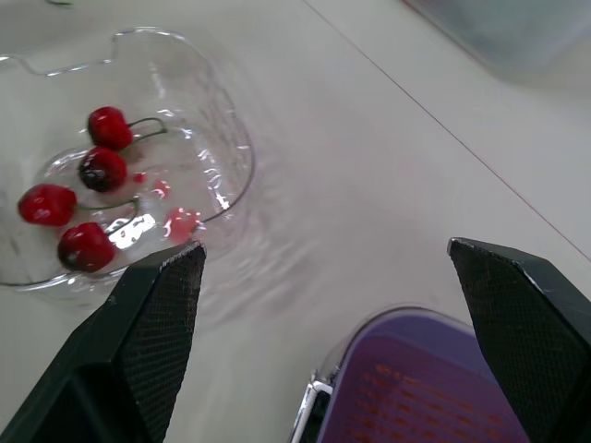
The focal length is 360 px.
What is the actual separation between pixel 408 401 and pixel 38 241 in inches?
10.13

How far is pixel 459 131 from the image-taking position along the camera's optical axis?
0.326 metres

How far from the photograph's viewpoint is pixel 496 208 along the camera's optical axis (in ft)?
0.970

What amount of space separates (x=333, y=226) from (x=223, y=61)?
0.600 ft

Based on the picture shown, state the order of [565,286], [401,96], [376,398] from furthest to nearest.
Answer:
[401,96] > [376,398] > [565,286]

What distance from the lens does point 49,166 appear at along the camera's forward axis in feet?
0.866

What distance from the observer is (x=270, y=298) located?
242 millimetres

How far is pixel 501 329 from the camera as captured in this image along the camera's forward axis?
3.04 inches

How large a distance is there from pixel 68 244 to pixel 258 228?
0.391ft

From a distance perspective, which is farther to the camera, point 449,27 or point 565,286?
point 449,27

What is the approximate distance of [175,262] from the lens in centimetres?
8.0

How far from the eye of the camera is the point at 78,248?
0.220m

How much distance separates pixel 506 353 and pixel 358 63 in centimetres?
32.8

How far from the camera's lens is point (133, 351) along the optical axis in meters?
0.060

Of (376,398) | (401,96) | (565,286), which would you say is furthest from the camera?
(401,96)

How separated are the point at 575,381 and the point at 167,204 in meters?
0.250

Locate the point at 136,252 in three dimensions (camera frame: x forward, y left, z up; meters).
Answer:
(0.246, 0.109, -0.021)

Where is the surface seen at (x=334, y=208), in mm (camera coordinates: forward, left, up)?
(276, -29, 11)

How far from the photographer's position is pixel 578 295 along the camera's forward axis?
0.065 m

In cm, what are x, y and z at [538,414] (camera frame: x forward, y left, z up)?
(6.6, -4.5, -3.6)

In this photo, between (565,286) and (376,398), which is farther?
(376,398)

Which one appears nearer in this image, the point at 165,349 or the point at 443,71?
the point at 165,349

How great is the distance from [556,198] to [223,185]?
0.280 meters
